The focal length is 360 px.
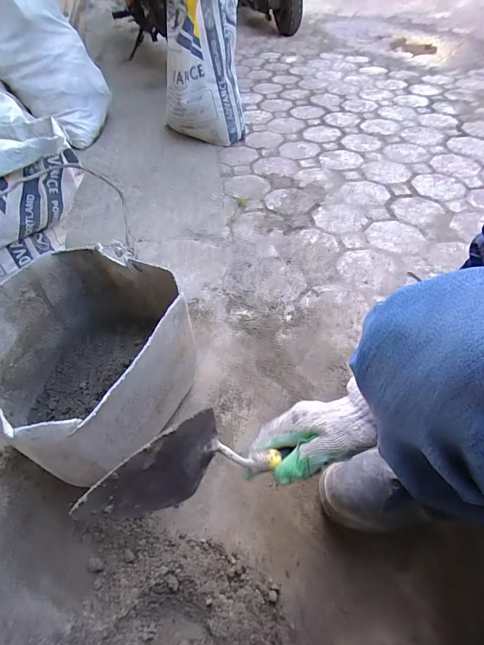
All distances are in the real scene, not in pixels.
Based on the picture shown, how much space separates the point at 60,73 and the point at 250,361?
4.161 ft

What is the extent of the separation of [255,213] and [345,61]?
1.506 m

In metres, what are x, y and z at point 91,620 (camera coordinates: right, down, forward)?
(-0.184, 0.364, 0.445)

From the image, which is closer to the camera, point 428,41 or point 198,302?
point 198,302

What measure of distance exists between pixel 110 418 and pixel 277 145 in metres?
1.178

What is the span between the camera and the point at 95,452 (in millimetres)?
444

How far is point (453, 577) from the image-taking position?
47.0cm

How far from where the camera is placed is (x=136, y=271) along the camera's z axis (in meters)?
0.556

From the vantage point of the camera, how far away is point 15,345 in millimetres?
571

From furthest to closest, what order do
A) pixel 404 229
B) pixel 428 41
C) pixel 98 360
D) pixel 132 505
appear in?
pixel 428 41, pixel 404 229, pixel 98 360, pixel 132 505

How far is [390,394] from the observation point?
22.4cm

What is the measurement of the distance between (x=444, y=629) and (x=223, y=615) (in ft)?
0.858

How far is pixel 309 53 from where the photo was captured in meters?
2.101

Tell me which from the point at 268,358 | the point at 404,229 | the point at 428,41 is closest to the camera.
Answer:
the point at 268,358

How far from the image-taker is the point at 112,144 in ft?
4.500

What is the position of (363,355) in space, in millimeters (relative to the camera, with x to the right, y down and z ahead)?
(81, 22, 246)

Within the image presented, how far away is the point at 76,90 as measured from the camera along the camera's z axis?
1.290 metres

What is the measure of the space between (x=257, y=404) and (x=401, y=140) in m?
1.153

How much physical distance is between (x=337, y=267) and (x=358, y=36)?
2241 millimetres

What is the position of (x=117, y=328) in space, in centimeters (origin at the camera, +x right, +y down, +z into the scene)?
(-23.6, 1.2, 67.7)

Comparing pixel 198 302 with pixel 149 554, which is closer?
pixel 149 554

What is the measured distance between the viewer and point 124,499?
0.982 feet

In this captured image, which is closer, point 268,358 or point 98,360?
point 98,360
